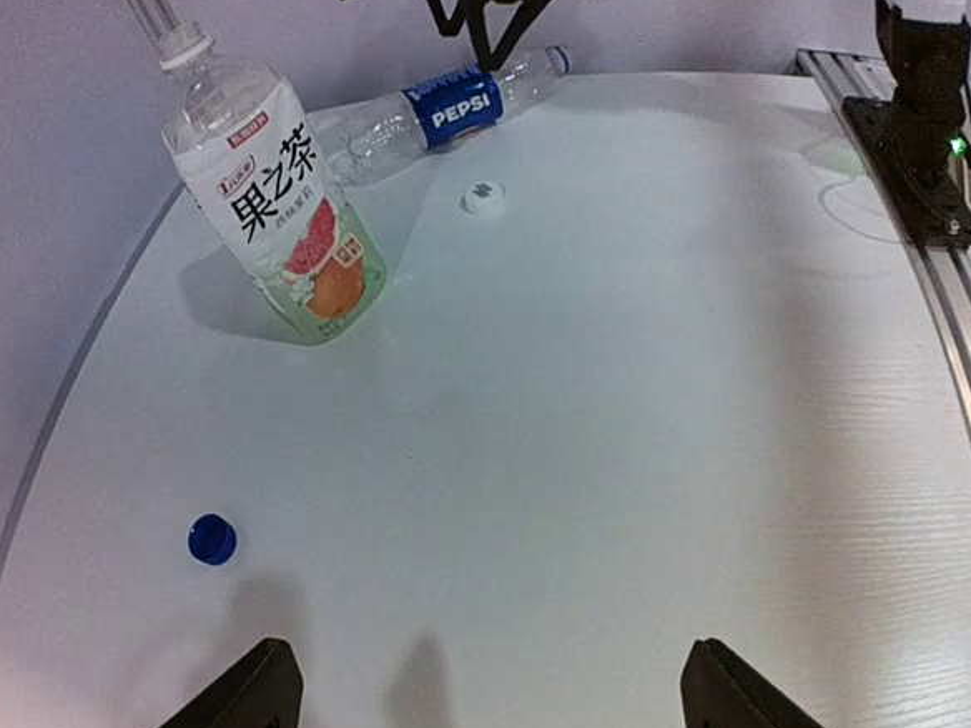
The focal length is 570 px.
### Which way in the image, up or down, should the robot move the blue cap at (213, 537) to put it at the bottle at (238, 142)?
Up

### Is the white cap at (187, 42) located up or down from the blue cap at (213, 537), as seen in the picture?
Up

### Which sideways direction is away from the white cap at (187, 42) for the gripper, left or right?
Right

